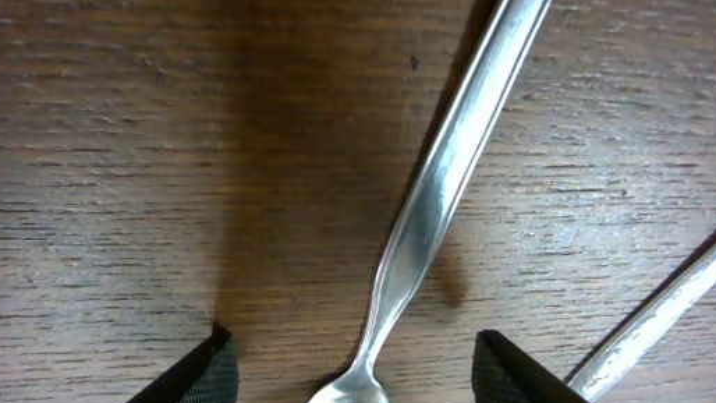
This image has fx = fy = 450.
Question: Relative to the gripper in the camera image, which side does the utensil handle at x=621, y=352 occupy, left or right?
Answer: right

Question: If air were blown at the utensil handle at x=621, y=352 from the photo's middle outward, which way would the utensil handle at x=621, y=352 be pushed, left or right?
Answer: right

